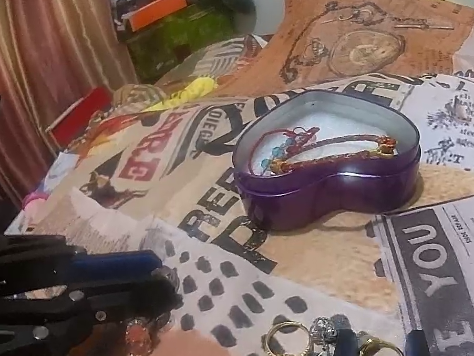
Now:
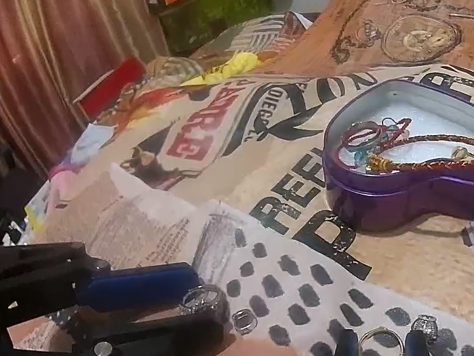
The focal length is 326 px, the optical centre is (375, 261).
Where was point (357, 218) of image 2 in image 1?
[268, 221]
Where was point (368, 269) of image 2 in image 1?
[274, 264]
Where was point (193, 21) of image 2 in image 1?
[160, 48]
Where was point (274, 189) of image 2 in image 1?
[199, 202]
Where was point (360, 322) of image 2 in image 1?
[261, 310]
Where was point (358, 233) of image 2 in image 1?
[269, 234]
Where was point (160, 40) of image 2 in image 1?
[128, 68]
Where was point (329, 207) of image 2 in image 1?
[245, 213]
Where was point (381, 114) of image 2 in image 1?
[295, 124]
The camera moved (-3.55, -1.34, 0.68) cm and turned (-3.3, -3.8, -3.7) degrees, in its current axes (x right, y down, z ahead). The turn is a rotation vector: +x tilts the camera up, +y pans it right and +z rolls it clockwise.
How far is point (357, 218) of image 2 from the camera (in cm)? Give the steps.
Match in image 1: (268, 221)
Lens distortion: too large to triangulate
Depth by eye ≈ 15.5 cm
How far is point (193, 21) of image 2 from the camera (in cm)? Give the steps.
Match in image 1: (160, 48)
Lens distortion: too large to triangulate
Depth by eye ≈ 101.5 cm
